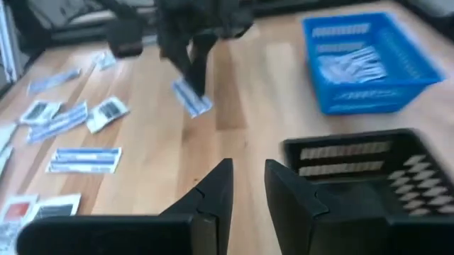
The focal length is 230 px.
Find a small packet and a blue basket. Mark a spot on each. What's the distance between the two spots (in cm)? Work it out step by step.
Small packet: at (111, 109), depth ≈ 33.5 cm
Blue basket: at (339, 35), depth ≈ 33.7 cm
Gap across the image ≈ 35.2 cm
Depth gap = 33.7 - 33.5 = 0.2 cm
Total distance = sqrt(gap across the image^2 + depth gap^2) = sqrt(35.2^2 + 0.2^2) = 35.2 cm
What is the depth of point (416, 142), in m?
0.181
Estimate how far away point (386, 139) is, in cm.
19.1
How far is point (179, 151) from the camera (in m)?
0.272
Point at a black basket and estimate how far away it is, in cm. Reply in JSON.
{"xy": [384, 159], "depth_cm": 20.4}
